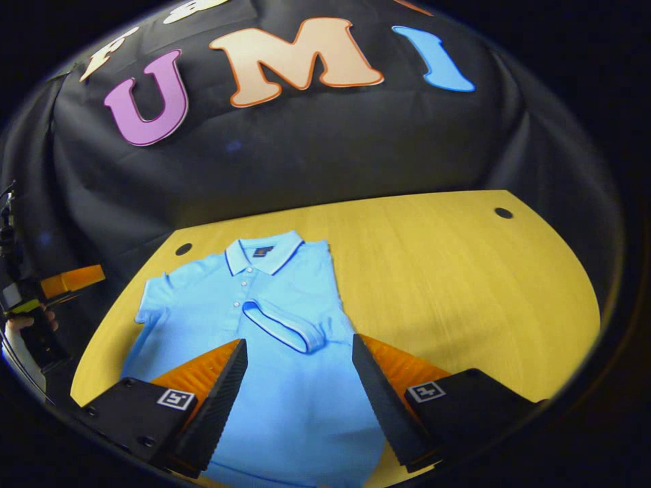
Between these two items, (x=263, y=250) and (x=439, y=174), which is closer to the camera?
(x=263, y=250)

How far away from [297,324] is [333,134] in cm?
44.4

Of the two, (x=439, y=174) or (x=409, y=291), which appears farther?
(x=439, y=174)

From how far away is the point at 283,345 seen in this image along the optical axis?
0.813 ft

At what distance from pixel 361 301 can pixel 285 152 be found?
1.312 feet

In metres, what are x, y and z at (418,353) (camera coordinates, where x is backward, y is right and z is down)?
(-0.208, 0.115, 0.142)

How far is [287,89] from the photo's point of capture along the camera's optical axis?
0.356 meters

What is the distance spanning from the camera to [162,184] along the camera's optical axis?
46.3 centimetres

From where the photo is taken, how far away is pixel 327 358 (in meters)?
0.226

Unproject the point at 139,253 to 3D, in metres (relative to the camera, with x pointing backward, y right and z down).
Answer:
(-0.547, -0.641, 0.035)

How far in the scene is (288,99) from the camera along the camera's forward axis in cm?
37.5

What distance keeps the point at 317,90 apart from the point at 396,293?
1.578 ft

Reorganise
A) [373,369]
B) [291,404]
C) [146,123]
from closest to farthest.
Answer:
[373,369] → [291,404] → [146,123]

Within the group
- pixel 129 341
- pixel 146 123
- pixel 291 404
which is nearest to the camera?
pixel 291 404

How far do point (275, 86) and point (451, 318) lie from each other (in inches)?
22.73

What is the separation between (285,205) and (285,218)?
0.175 feet

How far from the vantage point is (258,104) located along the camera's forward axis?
373 mm

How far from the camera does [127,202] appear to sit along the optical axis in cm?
44.8

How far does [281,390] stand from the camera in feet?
0.633

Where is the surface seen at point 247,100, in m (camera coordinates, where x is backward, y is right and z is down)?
(-0.357, -0.155, -0.364)

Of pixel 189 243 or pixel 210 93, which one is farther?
pixel 189 243

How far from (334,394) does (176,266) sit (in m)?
0.467

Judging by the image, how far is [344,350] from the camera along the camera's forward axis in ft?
0.756
